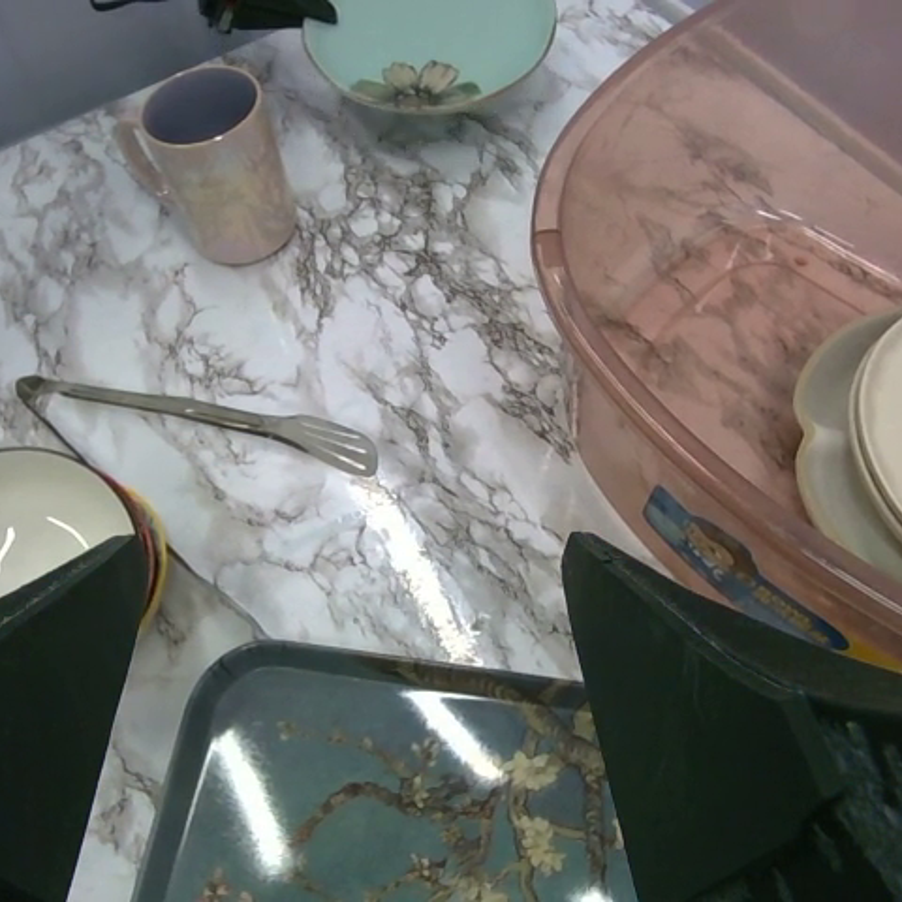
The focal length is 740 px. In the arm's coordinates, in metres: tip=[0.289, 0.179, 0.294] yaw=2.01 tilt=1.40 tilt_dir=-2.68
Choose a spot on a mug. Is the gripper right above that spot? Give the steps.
Mug: pixel (198, 149)
Going straight down, the gripper lands at: (429, 755)
Gap right in the picture: about -0.130 m
Gap up in the picture: about 0.355 m
Picture right, in the arm's axes = (cos(yaw), sin(yaw)) = (cos(2.01), sin(2.01)) = (-0.425, 0.905)
Picture up, in the arm's axes = (-sin(yaw), cos(yaw)) = (-0.905, -0.425)
Move = gap right * picture right + gap up * picture up = -0.130 * (-0.425, 0.905) + 0.355 * (-0.905, -0.425) = (-0.266, -0.269) m
Goal = tip + move = (0.289, 0.179) + (-0.266, -0.269) = (0.023, -0.090) m
Distance to move = sqrt((-0.266)^2 + (-0.269)^2) = 0.378 m
Lined up (within 0.02 m)? 0.378 >= 0.02, so no
